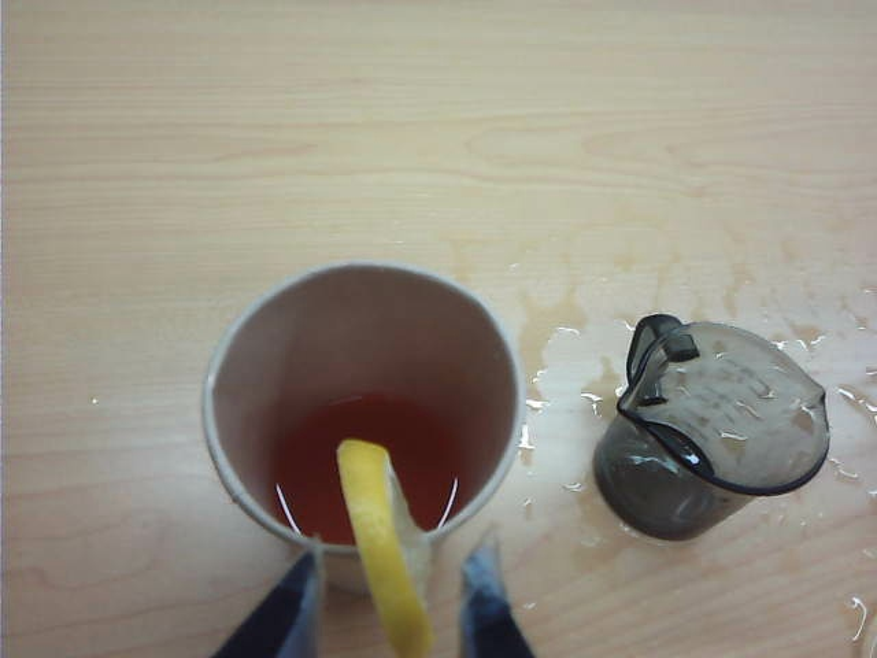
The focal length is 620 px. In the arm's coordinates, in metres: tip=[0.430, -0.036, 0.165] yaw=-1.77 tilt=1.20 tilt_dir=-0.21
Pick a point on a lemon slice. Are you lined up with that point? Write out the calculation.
Lemon slice: pixel (391, 542)
Where the gripper would land if lowered vertically: (390, 606)
Error right in the picture ≈ -0.001 m
Error up in the picture ≈ 0.010 m
Picture right, in the arm's axes = (cos(yaw), sin(yaw)) = (cos(-1.77), sin(-1.77)) = (-0.198, -0.980)
Picture up, in the arm's axes = (-sin(yaw), cos(yaw)) = (0.980, -0.198)
Move = error right · picture right + error up · picture up = -0.001 · (-0.198, -0.980) + 0.010 · (0.980, -0.198) = (0.010, -0.001) m
New position = tip + move = (0.430, -0.036) + (0.010, -0.001) = (0.440, -0.037) m
Distance to move = √(0.010² + (-0.001)²) = 0.010 m
Lined up (within 0.02 m)? 0.010 < 0.02, so yes
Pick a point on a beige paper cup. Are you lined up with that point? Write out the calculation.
Beige paper cup: pixel (346, 329)
Where the gripper would land if lowered vertically: (390, 606)
Error right in the picture ≈ -0.020 m
Error up in the picture ≈ 0.082 m
Picture right, in the arm's axes = (cos(yaw), sin(yaw)) = (cos(-1.77), sin(-1.77)) = (-0.198, -0.980)
Picture up, in the arm's axes = (-sin(yaw), cos(yaw)) = (0.980, -0.198)
Move = error right · picture right + error up · picture up = -0.020 · (-0.198, -0.980) + 0.082 · (0.980, -0.198) = (0.084, 0.003) m
New position = tip + move = (0.430, -0.036) + (0.084, 0.003) = (0.514, -0.033) m
Distance to move = √(0.084² + 0.003²) = 0.084 m
Lined up (within 0.02 m)? 0.084 ≥ 0.02, so no
